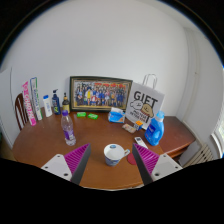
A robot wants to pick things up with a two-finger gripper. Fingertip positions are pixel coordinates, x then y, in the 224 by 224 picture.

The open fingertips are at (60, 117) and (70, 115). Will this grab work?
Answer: Yes

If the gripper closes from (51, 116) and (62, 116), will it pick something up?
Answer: No

